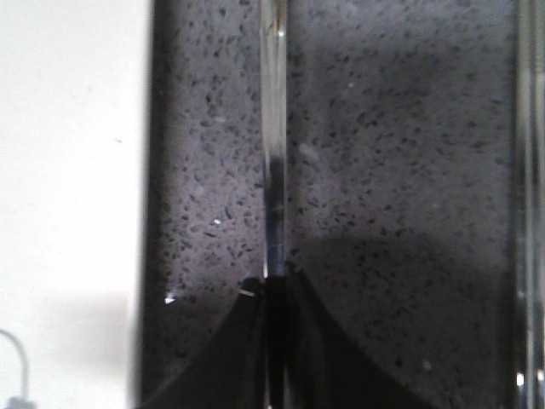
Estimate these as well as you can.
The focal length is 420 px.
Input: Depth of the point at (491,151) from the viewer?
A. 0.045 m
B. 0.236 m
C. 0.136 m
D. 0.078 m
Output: C
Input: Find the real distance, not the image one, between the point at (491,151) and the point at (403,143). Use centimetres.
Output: 2.8 cm
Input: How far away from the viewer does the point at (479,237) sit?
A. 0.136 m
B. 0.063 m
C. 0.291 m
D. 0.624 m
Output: A
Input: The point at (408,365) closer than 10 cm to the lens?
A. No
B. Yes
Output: A
